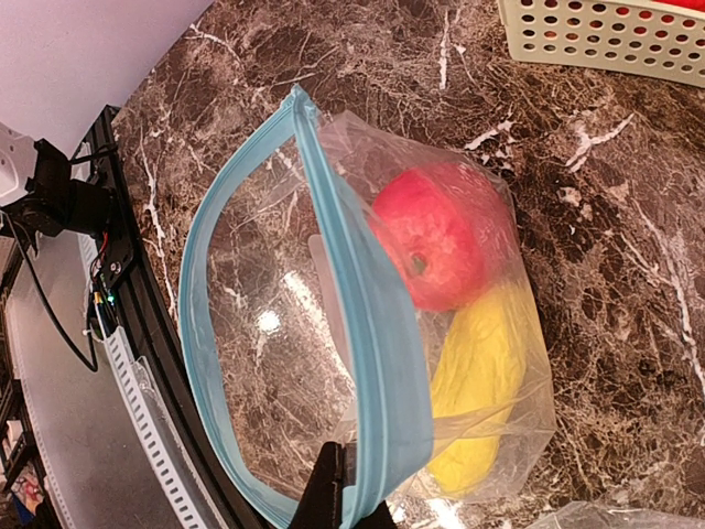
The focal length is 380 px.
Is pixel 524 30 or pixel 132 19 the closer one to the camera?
pixel 524 30

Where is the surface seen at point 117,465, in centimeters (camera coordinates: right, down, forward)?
(-27.8, 24.7, 36.4)

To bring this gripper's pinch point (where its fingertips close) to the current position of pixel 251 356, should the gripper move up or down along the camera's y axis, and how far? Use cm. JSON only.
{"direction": "down", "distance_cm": 2.2}

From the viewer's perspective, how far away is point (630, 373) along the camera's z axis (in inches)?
7.06

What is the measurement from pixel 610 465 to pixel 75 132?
30.71 inches

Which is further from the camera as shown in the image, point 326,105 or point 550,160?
point 326,105

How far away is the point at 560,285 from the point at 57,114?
26.98 inches

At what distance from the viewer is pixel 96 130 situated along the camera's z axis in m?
0.492

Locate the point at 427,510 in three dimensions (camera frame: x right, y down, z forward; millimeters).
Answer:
(59, 170, 219)

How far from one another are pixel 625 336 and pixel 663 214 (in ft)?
0.274

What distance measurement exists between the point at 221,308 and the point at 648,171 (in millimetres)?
347

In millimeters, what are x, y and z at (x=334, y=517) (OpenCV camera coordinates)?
(-2, 48, 62)

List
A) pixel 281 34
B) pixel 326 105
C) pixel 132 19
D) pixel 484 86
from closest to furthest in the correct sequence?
1. pixel 484 86
2. pixel 326 105
3. pixel 281 34
4. pixel 132 19

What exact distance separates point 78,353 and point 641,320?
22.14 inches

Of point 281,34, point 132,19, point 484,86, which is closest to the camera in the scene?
point 484,86

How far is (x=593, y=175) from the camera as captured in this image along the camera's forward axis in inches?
8.06

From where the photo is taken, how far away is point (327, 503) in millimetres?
65

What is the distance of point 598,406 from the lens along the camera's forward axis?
0.185 metres

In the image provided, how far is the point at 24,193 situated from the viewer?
10.83 inches

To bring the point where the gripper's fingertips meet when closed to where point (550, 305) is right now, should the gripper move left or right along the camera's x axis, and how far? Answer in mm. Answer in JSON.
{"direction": "right", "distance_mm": 128}

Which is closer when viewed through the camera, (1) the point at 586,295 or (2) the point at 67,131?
(1) the point at 586,295

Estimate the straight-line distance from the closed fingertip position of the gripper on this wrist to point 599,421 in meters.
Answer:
0.188

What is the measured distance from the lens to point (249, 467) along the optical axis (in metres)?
0.285

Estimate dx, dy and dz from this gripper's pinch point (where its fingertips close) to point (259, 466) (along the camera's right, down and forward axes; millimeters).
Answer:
(-70, 116, 187)

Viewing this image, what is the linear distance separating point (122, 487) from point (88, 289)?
26.0 cm

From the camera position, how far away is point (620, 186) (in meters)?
0.196

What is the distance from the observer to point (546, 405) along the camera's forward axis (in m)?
0.195
